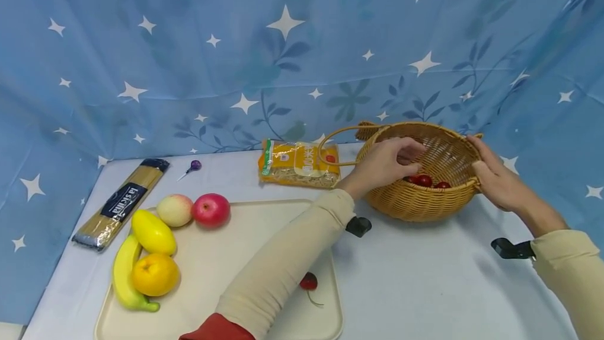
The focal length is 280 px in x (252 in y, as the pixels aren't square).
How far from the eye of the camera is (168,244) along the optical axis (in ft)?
1.728

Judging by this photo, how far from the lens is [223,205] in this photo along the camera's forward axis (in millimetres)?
574

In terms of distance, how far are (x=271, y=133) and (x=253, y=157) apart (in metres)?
0.091

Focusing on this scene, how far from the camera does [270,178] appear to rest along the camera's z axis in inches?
26.11

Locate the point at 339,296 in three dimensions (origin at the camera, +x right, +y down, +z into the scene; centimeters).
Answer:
(6.5, 25.0, 51.1)

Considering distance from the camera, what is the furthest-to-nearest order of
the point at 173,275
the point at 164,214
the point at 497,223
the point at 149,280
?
1. the point at 497,223
2. the point at 164,214
3. the point at 173,275
4. the point at 149,280

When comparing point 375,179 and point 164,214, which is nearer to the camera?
point 375,179

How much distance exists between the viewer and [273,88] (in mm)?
595

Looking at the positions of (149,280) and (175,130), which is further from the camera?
(175,130)

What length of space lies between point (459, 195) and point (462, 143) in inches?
5.71

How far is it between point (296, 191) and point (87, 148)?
53.1cm

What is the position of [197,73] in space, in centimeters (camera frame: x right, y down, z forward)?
(-20.2, -20.9, 51.8)

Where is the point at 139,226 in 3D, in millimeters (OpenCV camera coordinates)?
(-319, 125, 517)

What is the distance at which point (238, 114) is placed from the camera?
2.103ft

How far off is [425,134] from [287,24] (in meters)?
0.407

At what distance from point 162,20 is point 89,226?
0.485 meters

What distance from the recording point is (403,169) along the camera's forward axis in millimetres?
476

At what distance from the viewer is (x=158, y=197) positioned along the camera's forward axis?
2.068ft

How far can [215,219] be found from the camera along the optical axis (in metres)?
0.552

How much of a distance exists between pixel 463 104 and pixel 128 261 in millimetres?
810

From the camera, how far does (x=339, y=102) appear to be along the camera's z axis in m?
0.641

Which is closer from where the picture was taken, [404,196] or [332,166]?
[404,196]

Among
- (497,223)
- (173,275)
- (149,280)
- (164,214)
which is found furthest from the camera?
(497,223)
